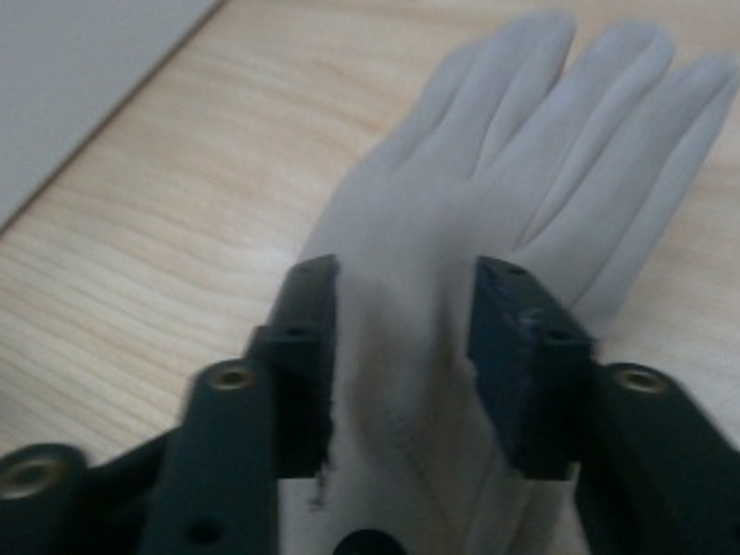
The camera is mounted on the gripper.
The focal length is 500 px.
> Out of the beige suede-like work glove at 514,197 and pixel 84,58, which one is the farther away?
pixel 84,58
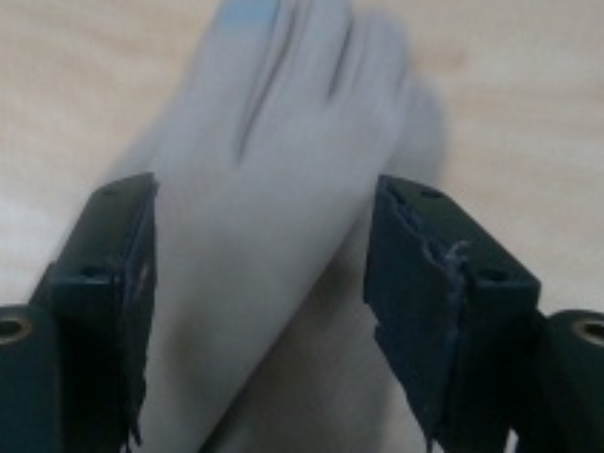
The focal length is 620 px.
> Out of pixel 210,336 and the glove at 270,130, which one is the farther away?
glove at 270,130
